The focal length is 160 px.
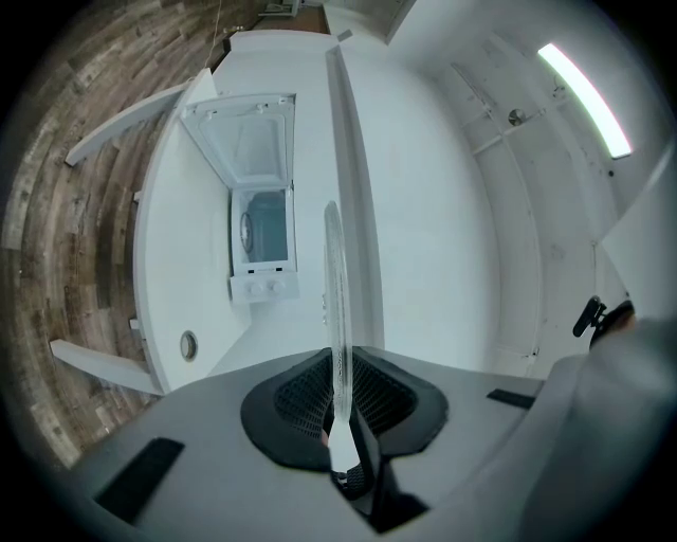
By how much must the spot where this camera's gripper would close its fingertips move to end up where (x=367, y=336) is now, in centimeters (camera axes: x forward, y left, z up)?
(91.6, -18.2, -39.8)

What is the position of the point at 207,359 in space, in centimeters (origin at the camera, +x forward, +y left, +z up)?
(30.0, 32.8, -22.4)

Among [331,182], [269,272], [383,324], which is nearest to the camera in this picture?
[269,272]

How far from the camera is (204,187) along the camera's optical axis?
33.9cm

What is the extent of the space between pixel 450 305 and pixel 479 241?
0.77 metres

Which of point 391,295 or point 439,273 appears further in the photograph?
point 439,273

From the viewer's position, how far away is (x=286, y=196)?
0.57m

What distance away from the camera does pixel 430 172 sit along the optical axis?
3.608 ft

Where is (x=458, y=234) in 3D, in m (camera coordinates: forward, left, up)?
(1.146, -1.000, 0.296)

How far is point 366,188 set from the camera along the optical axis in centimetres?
97.2

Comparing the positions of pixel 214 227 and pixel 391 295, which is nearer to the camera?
pixel 214 227

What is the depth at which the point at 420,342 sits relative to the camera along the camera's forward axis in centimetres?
98.0

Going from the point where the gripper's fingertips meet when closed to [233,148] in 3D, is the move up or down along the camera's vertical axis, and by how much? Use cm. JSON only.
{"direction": "up", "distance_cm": 37.8}

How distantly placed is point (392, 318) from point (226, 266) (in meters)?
0.89

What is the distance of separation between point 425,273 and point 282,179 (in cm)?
99.6

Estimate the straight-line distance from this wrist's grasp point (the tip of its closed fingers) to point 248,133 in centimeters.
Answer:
47.8

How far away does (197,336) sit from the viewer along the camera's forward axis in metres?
0.28

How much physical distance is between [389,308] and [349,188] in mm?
846

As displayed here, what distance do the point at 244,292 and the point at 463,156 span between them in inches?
93.26

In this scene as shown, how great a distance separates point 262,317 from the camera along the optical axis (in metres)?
0.84

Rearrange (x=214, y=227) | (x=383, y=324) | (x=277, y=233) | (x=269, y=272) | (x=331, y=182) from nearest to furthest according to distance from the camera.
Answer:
(x=214, y=227) < (x=269, y=272) < (x=277, y=233) < (x=383, y=324) < (x=331, y=182)

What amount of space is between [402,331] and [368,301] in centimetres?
29.5

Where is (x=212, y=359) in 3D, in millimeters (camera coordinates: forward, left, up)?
(319, 333, -235)

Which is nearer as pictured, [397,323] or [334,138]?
[397,323]

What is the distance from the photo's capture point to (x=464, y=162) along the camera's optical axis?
1304 millimetres

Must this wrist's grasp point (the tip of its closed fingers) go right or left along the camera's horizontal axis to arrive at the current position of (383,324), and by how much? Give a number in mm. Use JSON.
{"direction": "right", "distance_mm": 252}

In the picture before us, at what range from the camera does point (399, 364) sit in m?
0.08
